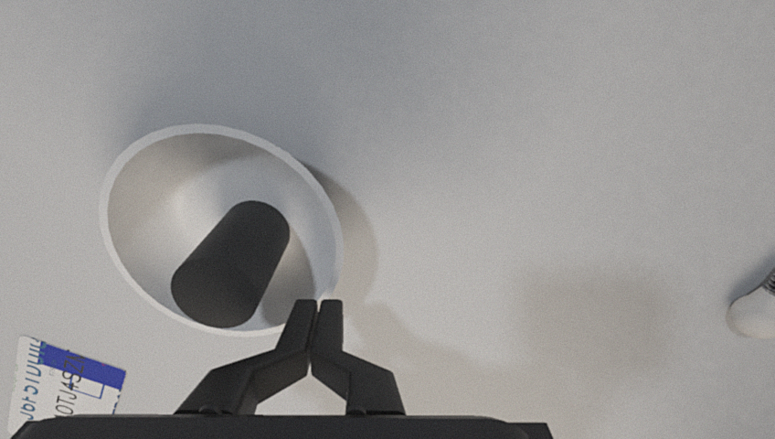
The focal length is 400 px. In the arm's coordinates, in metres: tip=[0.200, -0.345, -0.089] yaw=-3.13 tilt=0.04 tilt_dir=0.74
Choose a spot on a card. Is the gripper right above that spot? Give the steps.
Card: at (60, 383)
Going straight down, the gripper lands at: (323, 297)
Gap right in the picture ≈ -0.152 m
Gap up in the picture ≈ -0.082 m
Picture right, in the arm's axes = (cos(yaw), sin(yaw)) = (cos(-3.13), sin(-3.13)) = (-1.000, -0.012)
Picture up, in the arm's axes = (-sin(yaw), cos(yaw)) = (0.012, -1.000)
Move = gap right × picture right + gap up × picture up = -0.152 × (-1.000, -0.012) + (-0.082) × (0.012, -1.000) = (0.151, 0.084) m
Goal = tip + move = (0.200, -0.345) + (0.151, 0.084) = (0.351, -0.261) m
Distance to move = √(0.151² + 0.084²) = 0.173 m
Lined up (within 0.02 m)? 0.173 ≥ 0.02, so no
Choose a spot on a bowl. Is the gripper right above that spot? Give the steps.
Bowl: at (191, 198)
Going straight down, the gripper lands at: (323, 297)
Gap right in the picture ≈ -0.057 m
Gap up in the picture ≈ 0.032 m
Picture right, in the arm's axes = (cos(yaw), sin(yaw)) = (cos(-3.13), sin(-3.13)) = (-1.000, -0.012)
Picture up, in the arm's axes = (-sin(yaw), cos(yaw)) = (0.012, -1.000)
Move = gap right × picture right + gap up × picture up = -0.057 × (-1.000, -0.012) + 0.032 × (0.012, -1.000) = (0.057, -0.031) m
Goal = tip + move = (0.200, -0.345) + (0.057, -0.031) = (0.257, -0.376) m
Distance to move = √(0.057² + (-0.031)²) = 0.065 m
Lined up (within 0.02 m)? 0.065 ≥ 0.02, so no
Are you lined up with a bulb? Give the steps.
Bulb: at (756, 312)
Going straight down, the gripper lands at: (323, 297)
Gap right in the picture ≈ 0.185 m
Gap up in the picture ≈ -0.010 m
Picture right, in the arm's axes = (cos(yaw), sin(yaw)) = (cos(-3.13), sin(-3.13)) = (-1.000, -0.012)
Picture up, in the arm's axes = (-sin(yaw), cos(yaw)) = (0.012, -1.000)
Move = gap right × picture right + gap up × picture up = 0.185 × (-1.000, -0.012) + (-0.010) × (0.012, -1.000) = (-0.185, 0.008) m
Goal = tip + move = (0.200, -0.345) + (-0.185, 0.008) = (0.015, -0.337) m
Distance to move = √((-0.185)² + 0.008²) = 0.185 m
Lined up (within 0.02 m)? 0.185 ≥ 0.02, so no
